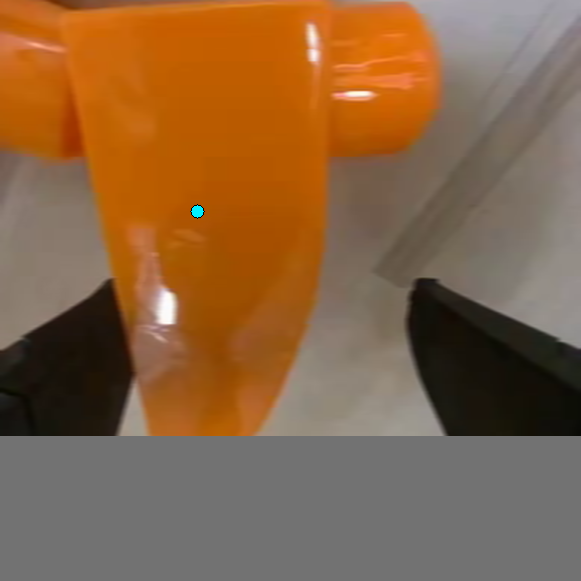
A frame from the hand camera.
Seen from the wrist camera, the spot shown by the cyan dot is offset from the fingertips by 15 mm left.
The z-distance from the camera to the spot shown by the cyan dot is 73 mm.
